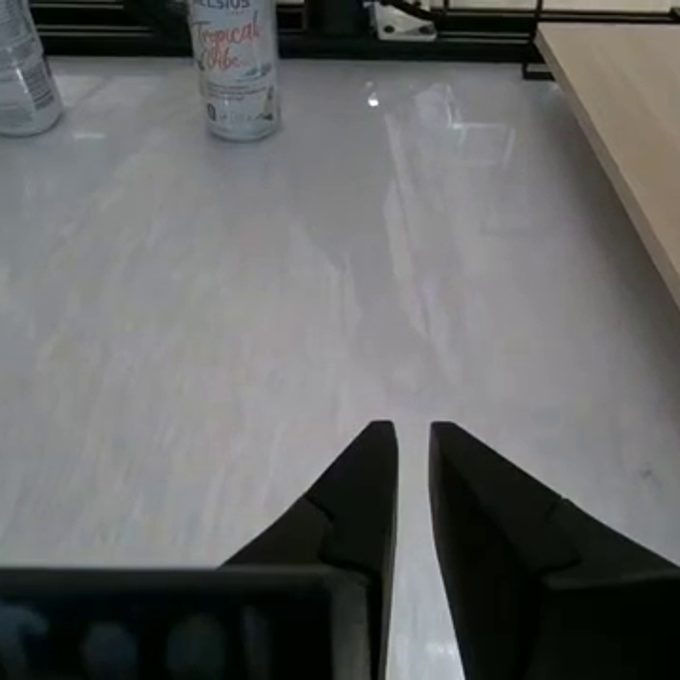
Depth-wise, along the approach, the can at (233,31) lies in front of the fingers by 330 millimeters.
The lateral correction needed for the can at (233,31) is to the left.
